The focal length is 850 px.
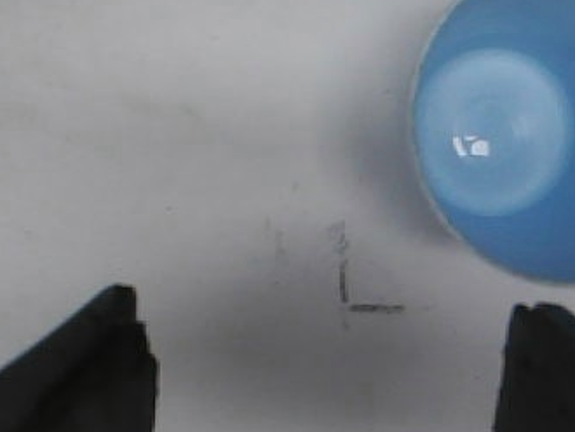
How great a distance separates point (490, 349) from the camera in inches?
10.75

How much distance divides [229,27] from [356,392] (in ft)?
0.402

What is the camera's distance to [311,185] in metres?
0.271

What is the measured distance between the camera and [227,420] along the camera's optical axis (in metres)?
0.273

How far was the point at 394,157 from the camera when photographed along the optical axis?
271mm

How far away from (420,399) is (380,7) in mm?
126

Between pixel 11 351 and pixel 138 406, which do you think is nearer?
pixel 138 406

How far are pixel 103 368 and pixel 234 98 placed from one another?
0.575ft

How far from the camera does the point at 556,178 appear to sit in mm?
268

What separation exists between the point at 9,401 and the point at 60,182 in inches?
7.44

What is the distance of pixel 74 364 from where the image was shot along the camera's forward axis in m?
0.097

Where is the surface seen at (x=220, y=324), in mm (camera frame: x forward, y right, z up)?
(272, -21, -34)

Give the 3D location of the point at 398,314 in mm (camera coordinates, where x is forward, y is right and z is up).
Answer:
(273, 35, -31)

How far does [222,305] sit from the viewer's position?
0.272m

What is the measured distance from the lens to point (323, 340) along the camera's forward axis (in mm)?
273

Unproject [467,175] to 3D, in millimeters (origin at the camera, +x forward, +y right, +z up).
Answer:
(271, 58, 13)

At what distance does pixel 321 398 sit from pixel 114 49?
0.417 ft

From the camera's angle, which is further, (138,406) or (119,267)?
(119,267)

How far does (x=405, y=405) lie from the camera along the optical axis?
274 millimetres
